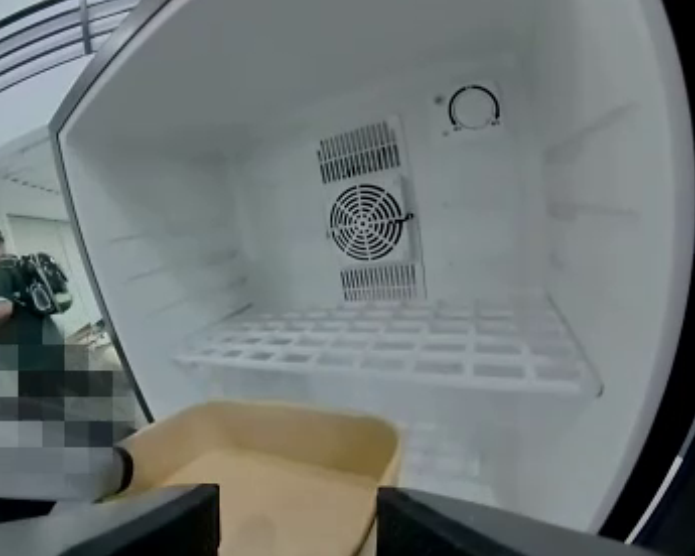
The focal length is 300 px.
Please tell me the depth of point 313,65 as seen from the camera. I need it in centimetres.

24.4 centimetres

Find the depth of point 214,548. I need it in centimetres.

6.6 centimetres

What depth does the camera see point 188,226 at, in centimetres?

32.0 centimetres

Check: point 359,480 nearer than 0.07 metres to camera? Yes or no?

No

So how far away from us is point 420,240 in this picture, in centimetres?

32.2 centimetres

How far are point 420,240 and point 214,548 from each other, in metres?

0.307 metres

